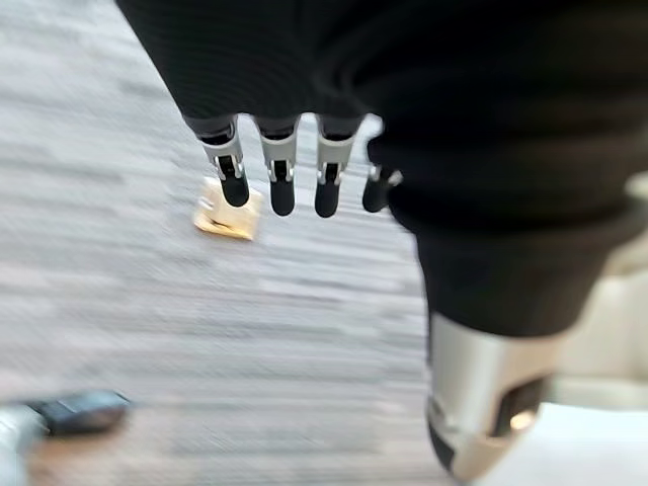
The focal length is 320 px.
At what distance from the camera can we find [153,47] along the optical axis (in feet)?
0.232

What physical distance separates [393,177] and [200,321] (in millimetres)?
572

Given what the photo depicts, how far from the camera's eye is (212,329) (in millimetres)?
610

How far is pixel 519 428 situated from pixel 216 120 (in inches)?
4.95

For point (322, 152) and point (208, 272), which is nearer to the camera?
point (322, 152)

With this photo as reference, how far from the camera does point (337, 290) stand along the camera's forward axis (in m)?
0.692

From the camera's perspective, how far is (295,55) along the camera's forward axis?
66 mm

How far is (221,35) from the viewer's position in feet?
0.209

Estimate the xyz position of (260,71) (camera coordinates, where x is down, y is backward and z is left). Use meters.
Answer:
(-0.044, -0.073, 0.016)

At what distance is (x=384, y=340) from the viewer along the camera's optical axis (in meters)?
0.698

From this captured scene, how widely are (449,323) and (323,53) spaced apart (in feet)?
0.192

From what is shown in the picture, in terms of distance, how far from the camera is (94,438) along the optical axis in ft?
1.712

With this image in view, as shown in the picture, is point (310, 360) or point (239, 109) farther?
point (310, 360)

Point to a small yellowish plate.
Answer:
[229,214]

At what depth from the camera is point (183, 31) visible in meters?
0.064

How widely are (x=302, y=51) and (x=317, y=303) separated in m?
0.625

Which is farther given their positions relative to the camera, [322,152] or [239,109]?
[322,152]

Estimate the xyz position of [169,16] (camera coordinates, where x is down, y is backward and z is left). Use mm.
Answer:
(-47, -61, 31)
